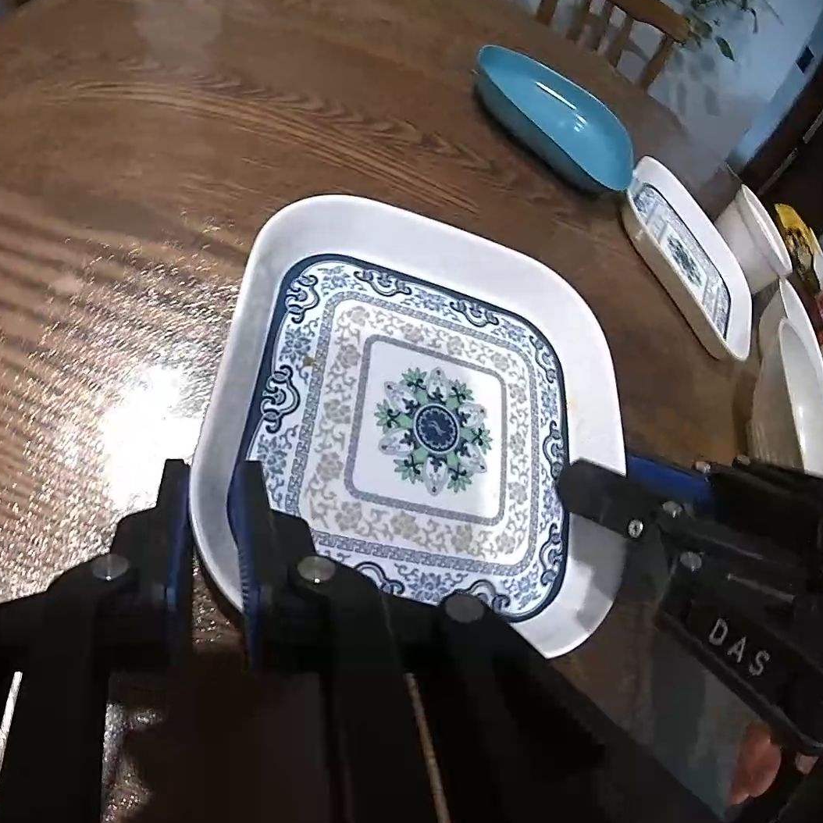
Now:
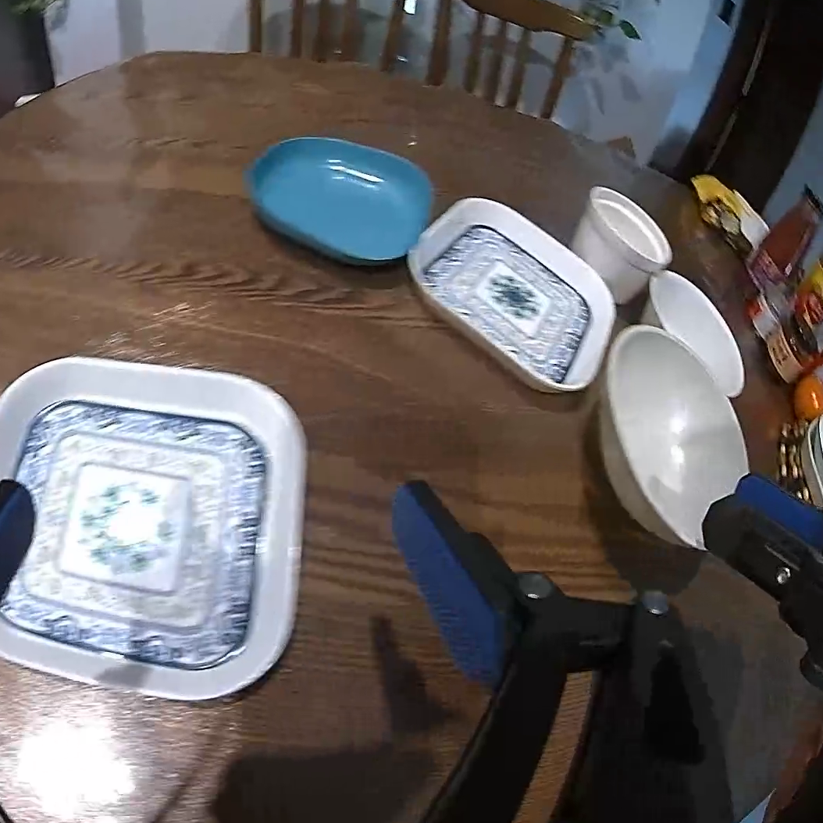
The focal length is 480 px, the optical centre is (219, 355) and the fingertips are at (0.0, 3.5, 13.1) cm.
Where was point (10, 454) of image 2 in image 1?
[266, 313]
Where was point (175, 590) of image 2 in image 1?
[498, 516]
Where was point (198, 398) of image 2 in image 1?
[494, 280]
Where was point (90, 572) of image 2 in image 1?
[399, 493]
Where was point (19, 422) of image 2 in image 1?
[275, 272]
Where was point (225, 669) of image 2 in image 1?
[547, 618]
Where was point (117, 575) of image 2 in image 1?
[434, 497]
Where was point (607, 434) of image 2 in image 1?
[764, 408]
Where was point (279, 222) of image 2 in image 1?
[515, 119]
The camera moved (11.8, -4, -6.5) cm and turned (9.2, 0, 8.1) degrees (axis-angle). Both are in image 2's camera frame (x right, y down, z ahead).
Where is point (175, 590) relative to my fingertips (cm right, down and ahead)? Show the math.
Same point in image 1: (498, 516)
Lens distortion: too large to triangulate
Depth by eye ≈ 18.9 cm
Right of the camera ≈ -1.9 cm
Down from the camera ≈ 10.2 cm
From the fingertips = (right, down, depth) − fingertips = (-1.9, 10.2, 18.9) − (0.0, 3.5, 13.1) = (-1.9, 6.7, 5.8) cm
Between the fingers? no
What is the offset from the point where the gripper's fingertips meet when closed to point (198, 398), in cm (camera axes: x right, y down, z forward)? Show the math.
Same point in image 1: (494, 280)
Lens distortion: too large to triangulate
Depth by eye ≈ 24.4 cm
Right of the camera = (x − centre x) × depth / focal length = (198 − 219) × 24.4 / 480 = -1.1 cm
Down from the camera = (y − centre y) × depth / focal length = (398 − 355) × 24.4 / 480 = 2.2 cm
From the fingertips = (right, down, depth) − fingertips = (-1.1, 2.2, 24.4) − (0.0, 3.5, 13.1) = (-1.1, -1.3, 11.3) cm
Between the fingers? no
